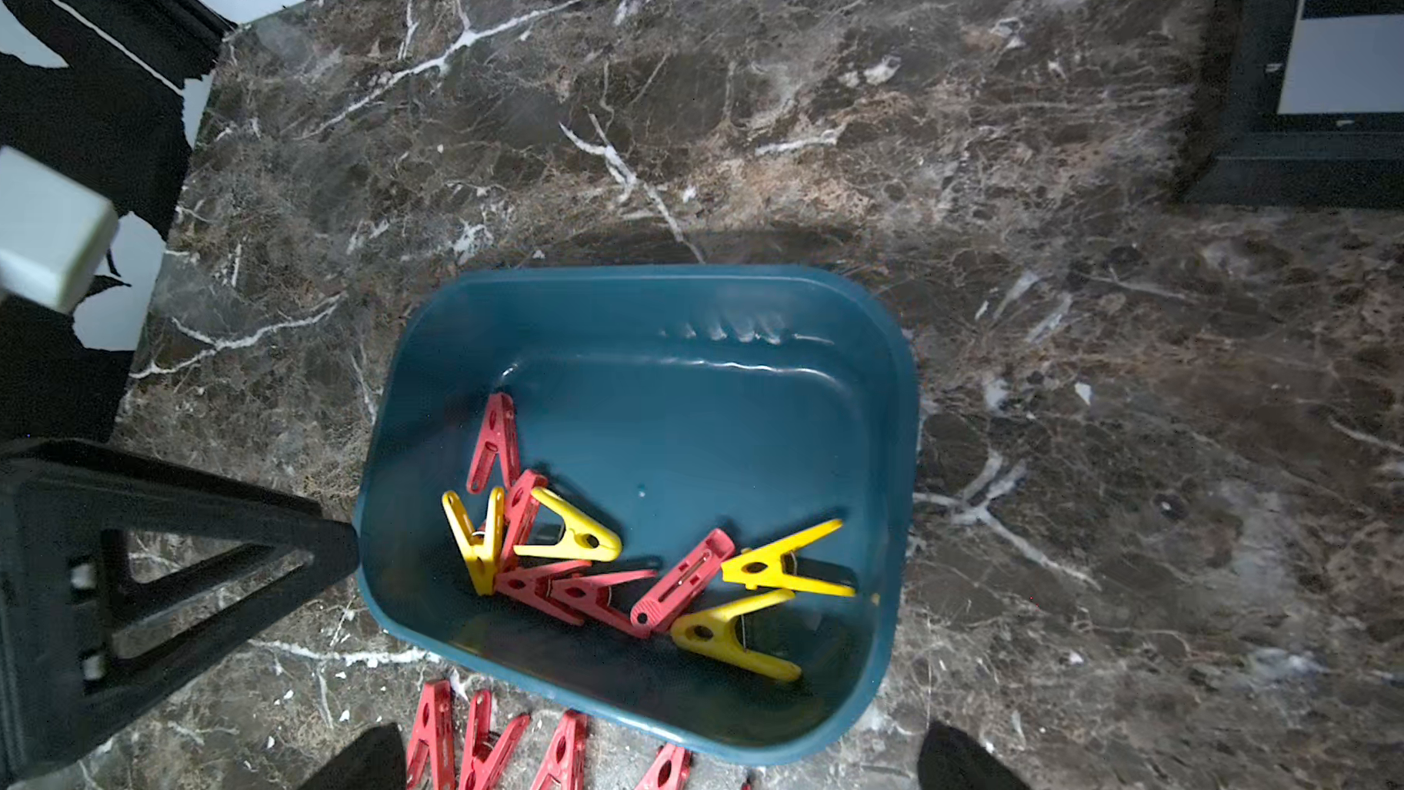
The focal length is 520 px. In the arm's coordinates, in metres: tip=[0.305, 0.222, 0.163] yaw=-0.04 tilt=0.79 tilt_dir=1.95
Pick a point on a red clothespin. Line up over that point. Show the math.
Red clothespin: pixel (668, 774)
Where the gripper would land: (784, 658)
Gap right in the image ≈ -0.057 m
Gap up in the image ≈ -0.051 m
Image right, in the arm's axes = (cos(yaw), sin(yaw)) = (cos(-0.04), sin(-0.04)) = (0.999, -0.040)
Image up, in the arm's axes = (-sin(yaw), cos(yaw)) = (0.040, 0.999)
Move = gap right × image right + gap up × image up = -0.057 × (0.999, -0.040) + (-0.051) × (0.040, 0.999) = (-0.059, -0.049) m
New position = tip + move = (0.305, 0.222) + (-0.059, -0.049) = (0.246, 0.173) m
Distance to move = √((-0.059)² + (-0.049)²) = 0.077 m
Lined up before the move (within 0.02 m)? 0.077 ≥ 0.02, so no
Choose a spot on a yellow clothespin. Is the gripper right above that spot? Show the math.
Yellow clothespin: pixel (703, 633)
Where the gripper would land: (784, 658)
Gap right in the image ≈ -0.037 m
Gap up in the image ≈ 0.008 m
Image right, in the arm's axes = (cos(yaw), sin(yaw)) = (cos(-0.04), sin(-0.04)) = (0.999, -0.040)
Image up, in the arm's axes = (-sin(yaw), cos(yaw)) = (0.040, 0.999)
Move = gap right × image right + gap up × image up = -0.037 × (0.999, -0.040) + 0.008 × (0.040, 0.999) = (-0.037, 0.009) m
New position = tip + move = (0.305, 0.222) + (-0.037, 0.009) = (0.268, 0.231) m
Distance to move = √((-0.037)² + 0.009²) = 0.038 m
Lined up (within 0.02 m)? 0.038 ≥ 0.02, so no
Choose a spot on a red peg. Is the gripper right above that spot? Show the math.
Red peg: pixel (431, 738)
Where the gripper would land: (784, 658)
Gap right in the image ≈ -0.192 m
Gap up in the image ≈ -0.049 m
Image right, in the arm's axes = (cos(yaw), sin(yaw)) = (cos(-0.04), sin(-0.04)) = (0.999, -0.040)
Image up, in the arm's axes = (-sin(yaw), cos(yaw)) = (0.040, 0.999)
Move = gap right × image right + gap up × image up = -0.192 × (0.999, -0.040) + (-0.049) × (0.040, 0.999) = (-0.194, -0.041) m
New position = tip + move = (0.305, 0.222) + (-0.194, -0.041) = (0.111, 0.181) m
Distance to move = √((-0.194)² + (-0.041)²) = 0.198 m
Lined up (within 0.02 m)? 0.198 ≥ 0.02, so no
